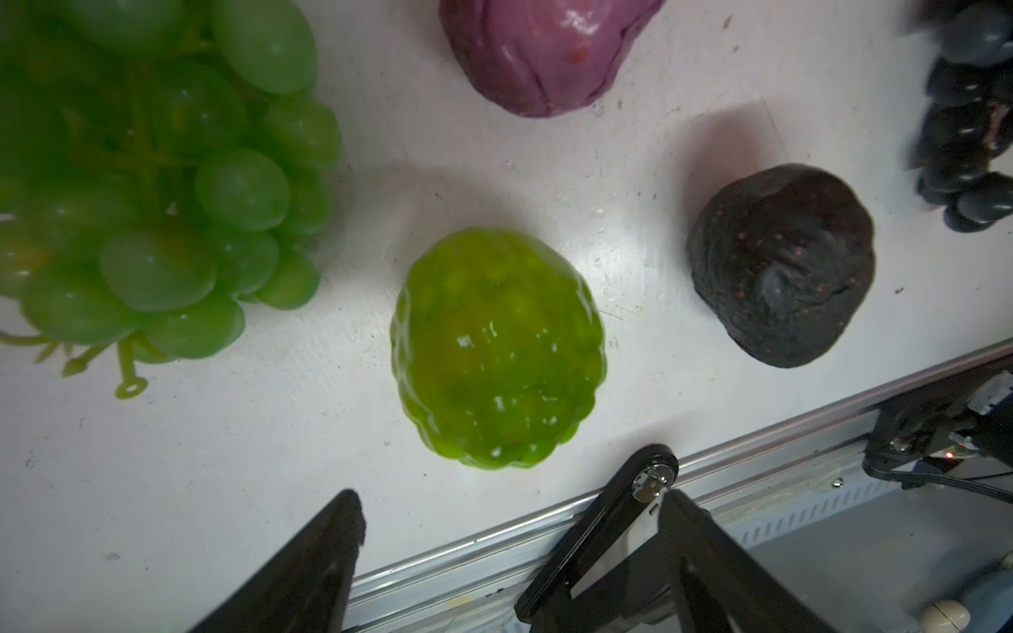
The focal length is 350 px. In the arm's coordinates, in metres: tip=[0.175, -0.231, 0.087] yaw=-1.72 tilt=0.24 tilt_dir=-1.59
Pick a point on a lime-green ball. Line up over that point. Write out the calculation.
Lime-green ball: at (499, 351)
Going straight down, the gripper lands at: (497, 472)
Error right in the image ~ 0.002 m
Error up in the image ~ 0.037 m
Image right, in the arm's axes = (cos(yaw), sin(yaw)) = (cos(-1.72), sin(-1.72)) = (-0.149, -0.989)
Image up, in the arm's axes = (-sin(yaw), cos(yaw)) = (0.989, -0.149)
Move = error right * image right + error up * image up = 0.002 * (-0.149, -0.989) + 0.037 * (0.989, -0.149) = (0.036, -0.007) m
Goal = tip + move = (0.175, -0.231) + (0.036, -0.007) = (0.211, -0.238) m
Length of the move = sqrt(0.036**2 + (-0.007)**2) = 0.037 m
Lined up to begin with (within 0.02 m)? 0.037 >= 0.02, so no
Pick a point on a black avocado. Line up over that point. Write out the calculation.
Black avocado: at (782, 262)
Going straight down, the gripper lands at: (497, 472)
Error right in the image ~ 0.104 m
Error up in the image ~ 0.048 m
Image right, in the arm's axes = (cos(yaw), sin(yaw)) = (cos(-1.72), sin(-1.72)) = (-0.149, -0.989)
Image up, in the arm's axes = (-sin(yaw), cos(yaw)) = (0.989, -0.149)
Move = error right * image right + error up * image up = 0.104 * (-0.149, -0.989) + 0.048 * (0.989, -0.149) = (0.032, -0.110) m
Goal = tip + move = (0.175, -0.231) + (0.032, -0.110) = (0.207, -0.341) m
Length of the move = sqrt(0.032**2 + (-0.110)**2) = 0.115 m
Lined up to begin with (within 0.02 m)? 0.115 >= 0.02, so no
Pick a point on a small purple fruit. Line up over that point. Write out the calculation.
Small purple fruit: at (547, 49)
Going straight down, the gripper lands at: (497, 472)
Error right in the image ~ 0.017 m
Error up in the image ~ 0.103 m
Image right, in the arm's axes = (cos(yaw), sin(yaw)) = (cos(-1.72), sin(-1.72)) = (-0.149, -0.989)
Image up, in the arm's axes = (-sin(yaw), cos(yaw)) = (0.989, -0.149)
Move = error right * image right + error up * image up = 0.017 * (-0.149, -0.989) + 0.103 * (0.989, -0.149) = (0.099, -0.032) m
Goal = tip + move = (0.175, -0.231) + (0.099, -0.032) = (0.274, -0.263) m
Length of the move = sqrt(0.099**2 + (-0.032)**2) = 0.104 m
Lined up to begin with (within 0.02 m)? 0.104 >= 0.02, so no
